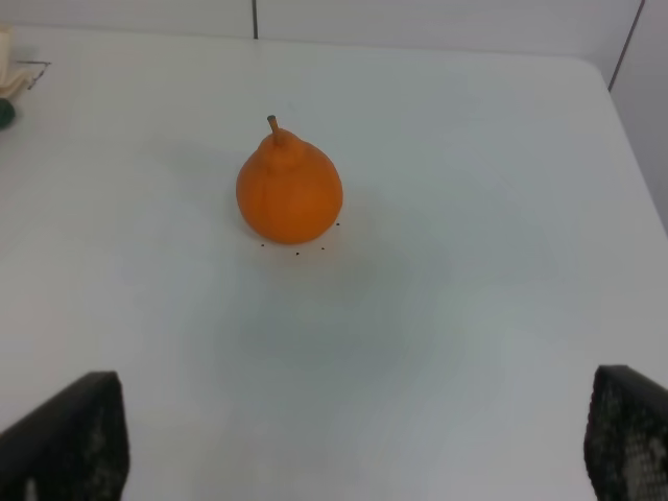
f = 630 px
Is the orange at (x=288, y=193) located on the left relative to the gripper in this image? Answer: Yes
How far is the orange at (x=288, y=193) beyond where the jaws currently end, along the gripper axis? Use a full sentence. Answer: Measured along the approach axis, the fingertips are short of the orange at (x=288, y=193) by 34.4 centimetres.
